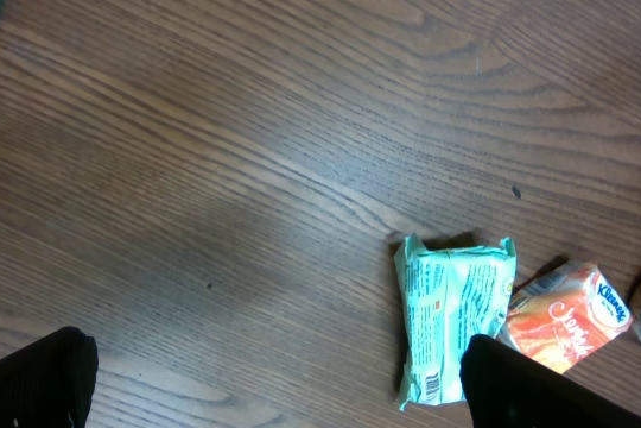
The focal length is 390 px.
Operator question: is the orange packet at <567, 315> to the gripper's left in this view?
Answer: No.
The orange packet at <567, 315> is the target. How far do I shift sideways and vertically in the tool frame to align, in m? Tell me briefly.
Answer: Shift 0.191 meters right and 0.096 meters down.
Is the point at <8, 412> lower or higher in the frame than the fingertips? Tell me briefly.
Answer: The point at <8, 412> is lower in the frame.
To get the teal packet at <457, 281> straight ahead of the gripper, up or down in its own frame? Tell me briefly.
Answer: You'd move down.
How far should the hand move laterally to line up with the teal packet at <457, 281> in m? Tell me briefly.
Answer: Should be 0.114 meters right.
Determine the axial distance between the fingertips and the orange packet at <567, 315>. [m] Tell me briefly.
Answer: About 0.124 meters, forward only.
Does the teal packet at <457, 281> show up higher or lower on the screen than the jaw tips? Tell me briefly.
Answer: The teal packet at <457, 281> is higher in the frame.
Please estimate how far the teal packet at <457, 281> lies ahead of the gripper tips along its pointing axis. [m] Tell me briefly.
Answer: Something like 0.126 meters.
